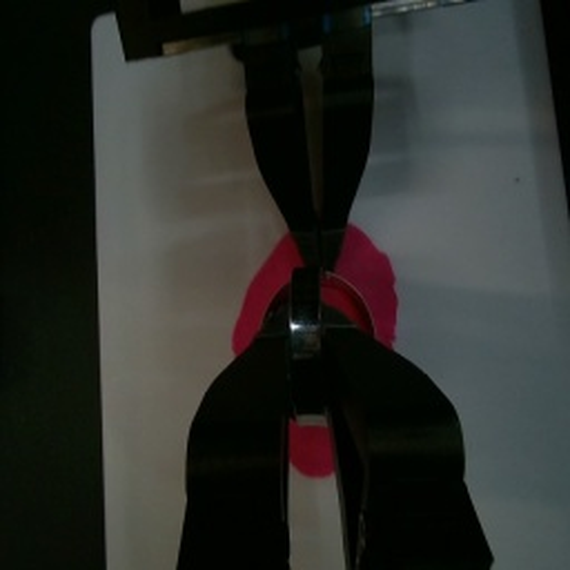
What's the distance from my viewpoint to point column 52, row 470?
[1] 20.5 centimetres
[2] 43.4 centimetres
1
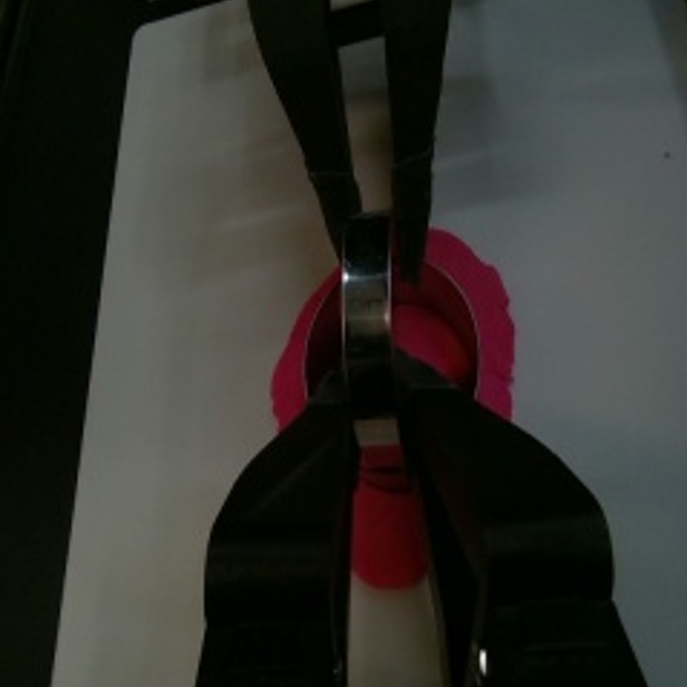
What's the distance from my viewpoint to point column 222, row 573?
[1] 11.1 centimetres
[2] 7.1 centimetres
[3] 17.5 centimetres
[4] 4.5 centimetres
2
